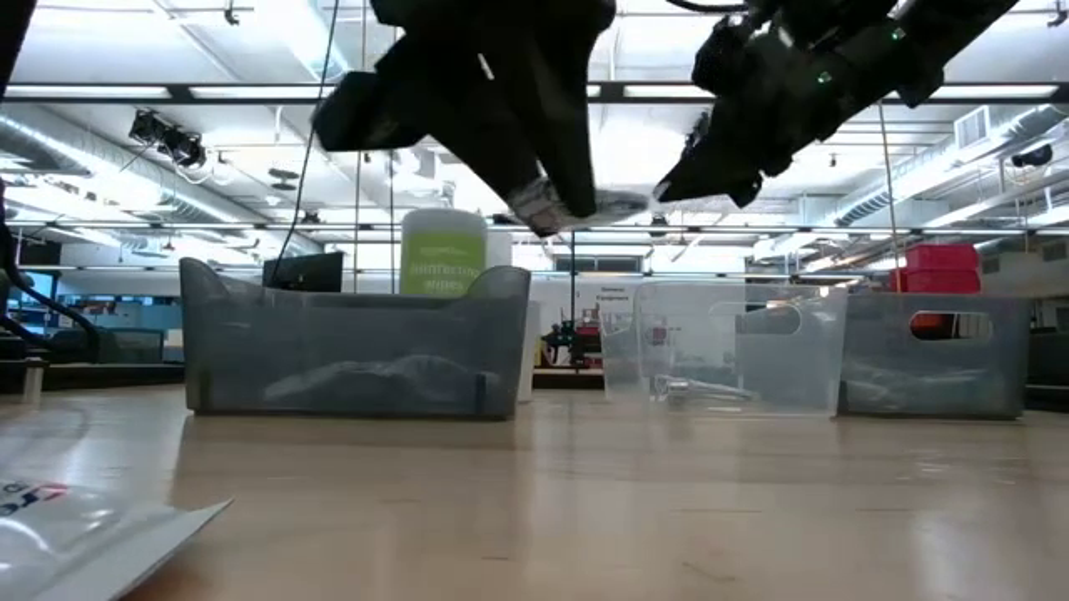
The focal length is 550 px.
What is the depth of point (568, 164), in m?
0.20
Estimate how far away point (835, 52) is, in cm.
38.9
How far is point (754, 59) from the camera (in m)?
0.33
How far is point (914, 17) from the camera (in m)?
0.40
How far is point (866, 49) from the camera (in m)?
0.38
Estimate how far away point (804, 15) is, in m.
0.40
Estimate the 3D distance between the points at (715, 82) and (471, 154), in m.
0.30
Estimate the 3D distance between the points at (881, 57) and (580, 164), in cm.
31.3
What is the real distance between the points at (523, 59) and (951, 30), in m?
0.38
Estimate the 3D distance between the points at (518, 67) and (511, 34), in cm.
1.0
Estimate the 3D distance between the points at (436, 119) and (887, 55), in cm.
35.1
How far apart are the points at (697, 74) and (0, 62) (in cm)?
49.2
